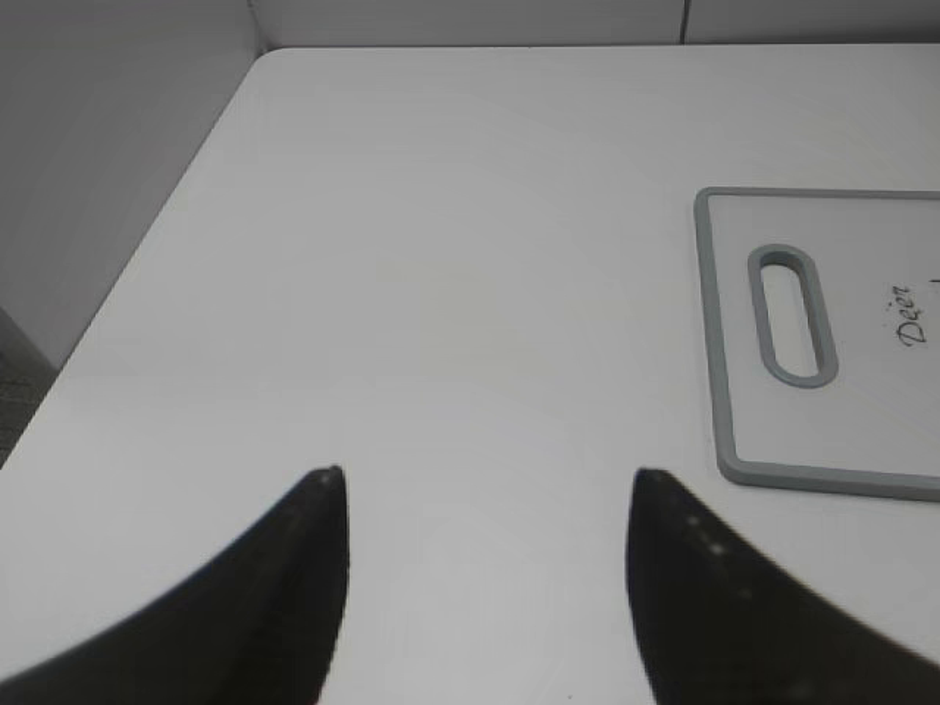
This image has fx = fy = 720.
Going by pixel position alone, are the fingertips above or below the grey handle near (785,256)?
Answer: below
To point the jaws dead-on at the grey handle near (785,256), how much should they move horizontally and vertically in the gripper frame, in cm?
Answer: right by 19.2 centimeters, down by 4.4 centimeters
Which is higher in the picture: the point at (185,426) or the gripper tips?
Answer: the point at (185,426)
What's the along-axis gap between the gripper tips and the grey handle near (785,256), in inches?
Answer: 13.6 inches
